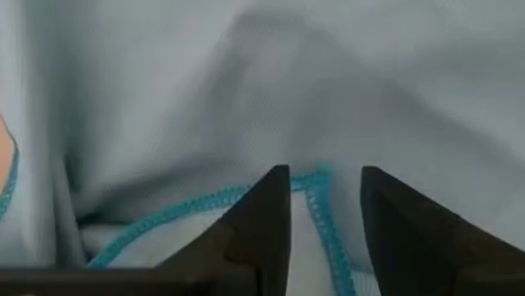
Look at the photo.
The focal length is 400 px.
the turquoise-stitched hem at (320,203) lateral offset from jaws - right: 0.3cm
the turquoise-stitched hem at (320,203) depth value - 13.4cm
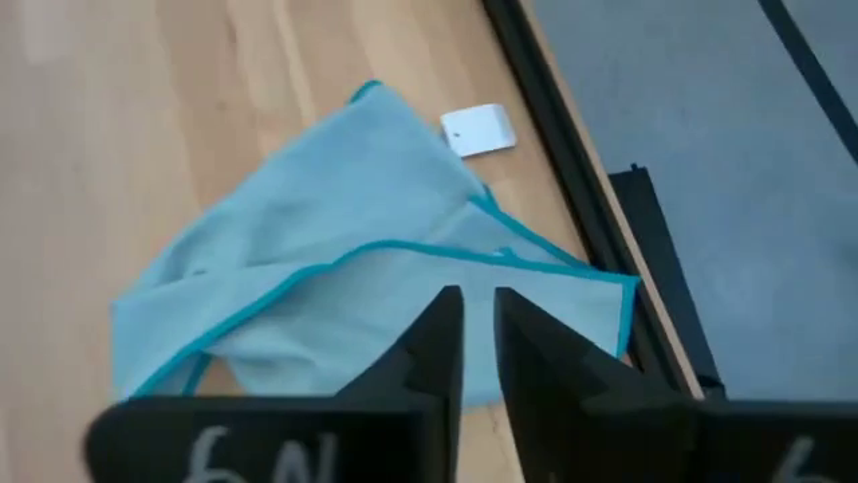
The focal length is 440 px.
the small white tag lateral offset from jaws - right: 2.6cm
the light blue microfiber towel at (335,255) depth value - 29.3cm
